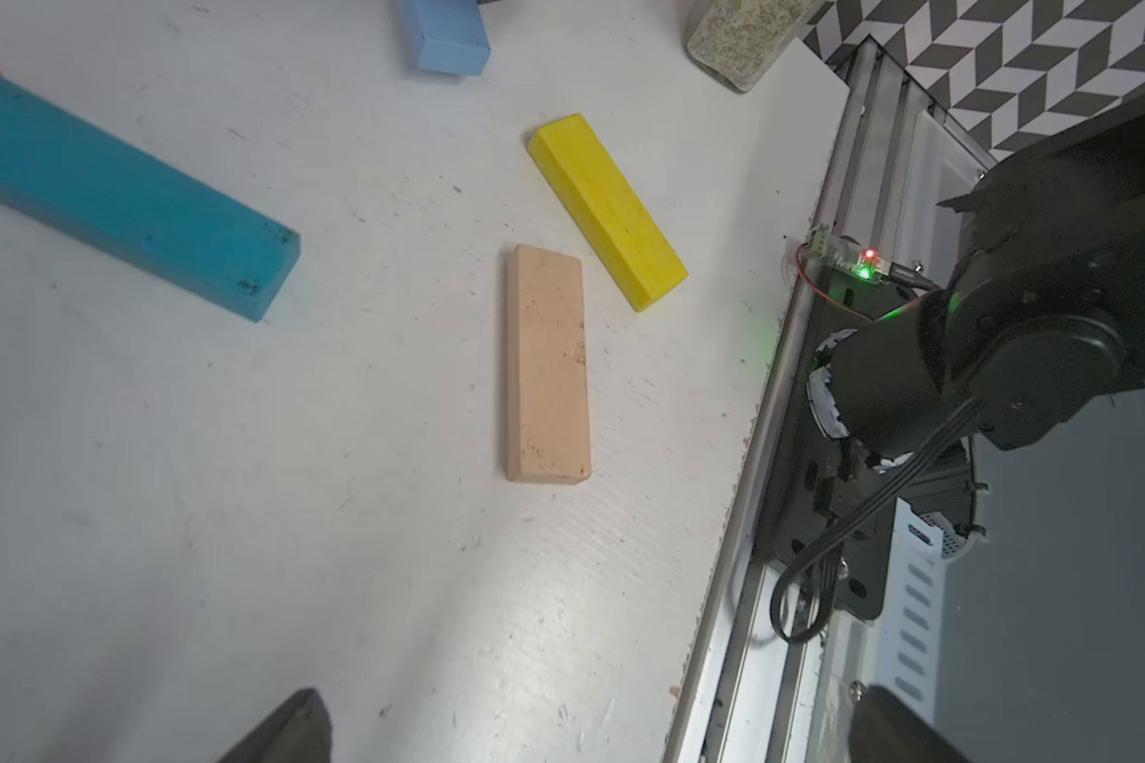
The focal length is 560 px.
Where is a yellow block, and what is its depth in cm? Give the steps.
Location: (605, 207)
Opposite edges: (548, 123), (664, 294)
Apparent size = √((664 - 548)² + (294 - 123)²) = 207 px
Real size ≈ 9.0 cm
Distance = focal length × real size / apparent size = 560 × 9.0 / 207 = 24.3 cm
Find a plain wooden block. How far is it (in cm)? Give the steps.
Location: (549, 423)
Opposite edges: (549, 251), (549, 482)
Apparent size = 482 - 251 = 231 px
Real size ≈ 8.9 cm
Distance = focal length × real size / apparent size = 560 × 8.9 / 231 = 21.6 cm
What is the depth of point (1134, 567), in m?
0.37
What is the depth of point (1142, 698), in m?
0.33
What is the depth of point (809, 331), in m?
0.30
